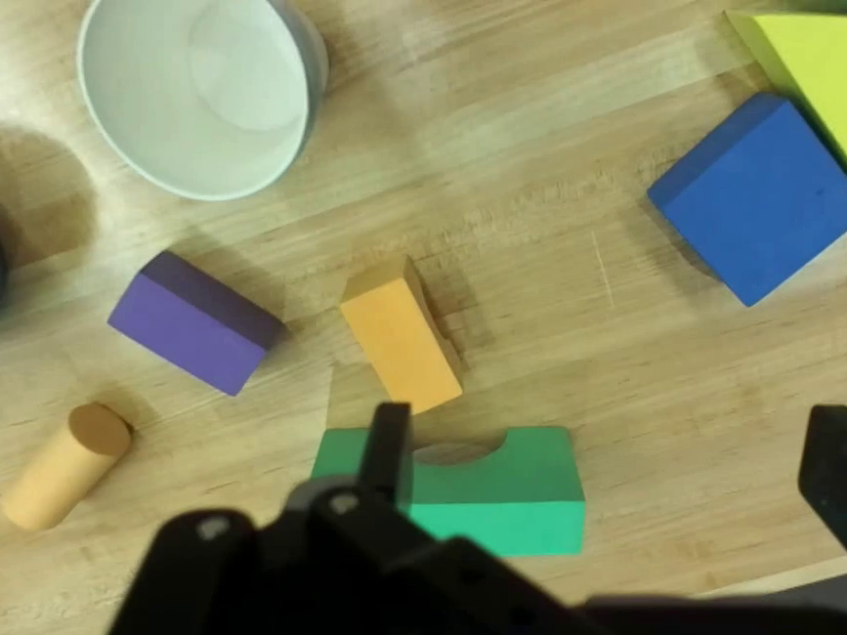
1. For reaching the yellow-green wedge located at x=838, y=83, does the purple rectangular block located at x=192, y=319 go up or down in the picture?
[A] down [B] up
B
2. quick one: does the yellow-green wedge located at x=838, y=83 move right or left to get to the tool stand stacked white cups located at x=192, y=92?
[A] left [B] right
A
3. Seen in the photo, is the orange cylindrical block located at x=62, y=472 positioned left or right of the blue rectangular block located at x=761, y=200?
[A] left [B] right
A
4. Direction check: does moving the orange arch block located at x=402, y=336 to the purple rectangular block located at x=192, y=319 mean going left or right in the image?
[A] right [B] left
B
5. In image coordinates, must the purple rectangular block located at x=192, y=319 move up or down to reach the tool stand stacked white cups located at x=192, y=92?
[A] down [B] up
B
6. right or left: where does the green arch block located at x=526, y=479 have to go to get to the blue rectangular block located at x=761, y=200?
[A] left [B] right
B
7. For the green arch block located at x=526, y=479 to reach the orange arch block located at x=402, y=336, which vertical direction in the image does it need to move?
[A] up [B] down
A
